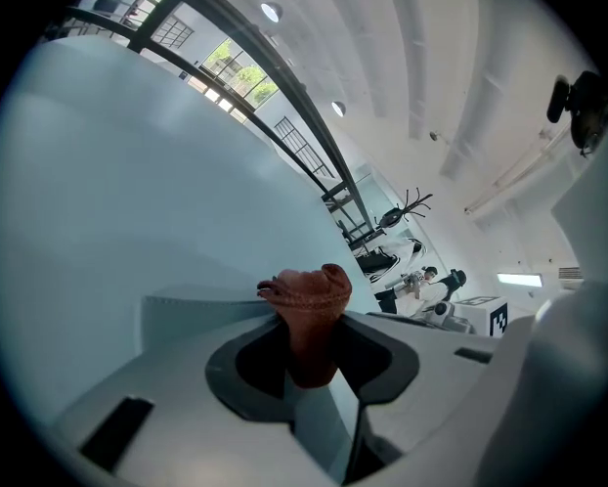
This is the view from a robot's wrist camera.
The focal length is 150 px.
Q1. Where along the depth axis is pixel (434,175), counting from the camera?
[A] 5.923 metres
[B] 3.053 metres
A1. B

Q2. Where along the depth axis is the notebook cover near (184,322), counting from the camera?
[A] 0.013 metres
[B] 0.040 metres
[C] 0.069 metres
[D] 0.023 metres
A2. C

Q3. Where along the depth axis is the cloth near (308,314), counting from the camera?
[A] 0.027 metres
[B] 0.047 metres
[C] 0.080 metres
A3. C

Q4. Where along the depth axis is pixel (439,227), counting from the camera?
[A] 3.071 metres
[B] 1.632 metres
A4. A

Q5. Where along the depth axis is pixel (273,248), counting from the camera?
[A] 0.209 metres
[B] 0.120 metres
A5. A

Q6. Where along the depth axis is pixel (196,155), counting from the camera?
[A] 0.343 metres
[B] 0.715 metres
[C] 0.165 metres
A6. C

